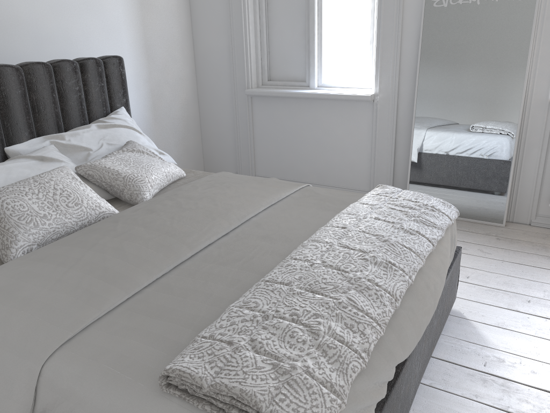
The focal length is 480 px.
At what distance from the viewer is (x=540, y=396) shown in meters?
1.73

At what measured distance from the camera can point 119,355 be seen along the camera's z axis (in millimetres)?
1186

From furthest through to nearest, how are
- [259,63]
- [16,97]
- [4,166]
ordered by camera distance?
[259,63] → [16,97] → [4,166]

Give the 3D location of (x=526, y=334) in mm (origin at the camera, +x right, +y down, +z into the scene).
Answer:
(1094, 566, 2076)

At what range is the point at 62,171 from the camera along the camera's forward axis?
6.74ft

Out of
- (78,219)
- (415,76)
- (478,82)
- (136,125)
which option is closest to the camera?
(78,219)

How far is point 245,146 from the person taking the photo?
4.18 metres

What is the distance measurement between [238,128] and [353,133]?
1053 millimetres

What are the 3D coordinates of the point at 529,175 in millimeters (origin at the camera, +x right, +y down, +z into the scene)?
(1656, -190, 3096)

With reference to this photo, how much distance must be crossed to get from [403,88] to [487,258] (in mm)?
1319

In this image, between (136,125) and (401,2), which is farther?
(401,2)

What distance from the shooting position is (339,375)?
106cm

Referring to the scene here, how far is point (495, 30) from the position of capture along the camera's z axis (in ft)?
9.58

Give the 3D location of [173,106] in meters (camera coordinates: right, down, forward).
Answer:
(-0.86, -0.84, 4.04)

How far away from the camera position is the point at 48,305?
1.37m

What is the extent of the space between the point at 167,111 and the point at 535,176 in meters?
2.81

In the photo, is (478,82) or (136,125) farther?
(478,82)

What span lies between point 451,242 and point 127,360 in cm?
134

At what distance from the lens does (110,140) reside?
264cm

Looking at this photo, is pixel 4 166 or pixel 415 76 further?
pixel 415 76

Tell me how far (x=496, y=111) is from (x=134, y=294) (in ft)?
8.42

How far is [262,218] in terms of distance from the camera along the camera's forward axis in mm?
1985

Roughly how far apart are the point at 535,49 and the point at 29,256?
2.92 meters
